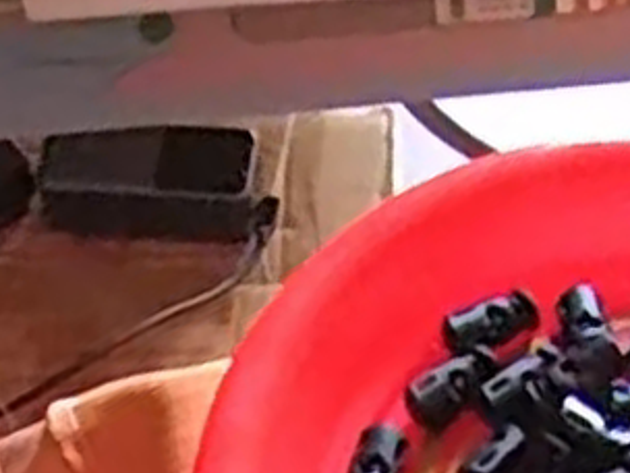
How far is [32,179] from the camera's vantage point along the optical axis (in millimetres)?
874

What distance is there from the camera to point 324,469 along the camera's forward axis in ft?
1.256

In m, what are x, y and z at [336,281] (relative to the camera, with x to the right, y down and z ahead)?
(0.006, 0.013, 0.410)

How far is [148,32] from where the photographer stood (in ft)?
2.150

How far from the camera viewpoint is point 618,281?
42.9 cm

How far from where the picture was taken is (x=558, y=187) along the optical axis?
43.4 cm

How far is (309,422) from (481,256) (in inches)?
2.98

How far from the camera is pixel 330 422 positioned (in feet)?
1.284

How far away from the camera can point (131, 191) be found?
2.860 feet

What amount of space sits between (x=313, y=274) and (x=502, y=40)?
297mm

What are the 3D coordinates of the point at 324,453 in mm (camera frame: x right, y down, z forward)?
(2, 58, 385)

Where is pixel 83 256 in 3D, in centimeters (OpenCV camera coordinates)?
(-14.0, 1.2, 86.6)

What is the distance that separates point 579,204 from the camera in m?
0.434

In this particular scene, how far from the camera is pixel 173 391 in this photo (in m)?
0.429

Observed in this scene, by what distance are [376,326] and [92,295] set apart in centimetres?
46.2
